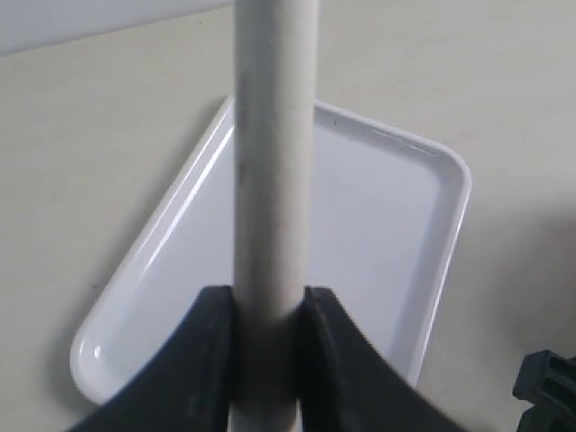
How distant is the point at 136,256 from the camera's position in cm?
37.2

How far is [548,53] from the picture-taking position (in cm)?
49.9

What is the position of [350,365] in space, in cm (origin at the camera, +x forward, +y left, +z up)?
(8.7, -0.9, -2.2)

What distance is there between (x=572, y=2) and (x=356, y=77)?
0.23 metres

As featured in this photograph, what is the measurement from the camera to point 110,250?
38.1 centimetres

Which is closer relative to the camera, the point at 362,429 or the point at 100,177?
the point at 362,429

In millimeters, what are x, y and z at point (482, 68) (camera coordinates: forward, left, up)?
(486, -167, 128)

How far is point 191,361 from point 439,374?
0.985 feet

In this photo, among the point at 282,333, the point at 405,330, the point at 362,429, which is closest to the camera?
the point at 362,429

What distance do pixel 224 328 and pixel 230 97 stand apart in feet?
1.21

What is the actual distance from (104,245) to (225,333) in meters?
0.31

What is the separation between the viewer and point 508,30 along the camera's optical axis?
51.0 cm

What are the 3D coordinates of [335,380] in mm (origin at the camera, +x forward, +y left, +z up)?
(82, -7, -23)

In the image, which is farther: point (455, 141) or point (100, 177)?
point (455, 141)

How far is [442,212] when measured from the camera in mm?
410

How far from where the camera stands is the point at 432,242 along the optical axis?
0.40 m

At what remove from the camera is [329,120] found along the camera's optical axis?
0.44 metres

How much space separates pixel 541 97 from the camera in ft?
1.55

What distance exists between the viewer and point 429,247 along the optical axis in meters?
0.40

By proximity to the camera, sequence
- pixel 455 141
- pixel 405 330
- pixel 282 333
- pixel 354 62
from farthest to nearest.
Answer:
1. pixel 354 62
2. pixel 455 141
3. pixel 405 330
4. pixel 282 333

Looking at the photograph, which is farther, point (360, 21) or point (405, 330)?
point (360, 21)

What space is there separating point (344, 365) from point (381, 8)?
1.594 ft

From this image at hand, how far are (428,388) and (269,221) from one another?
0.968 feet
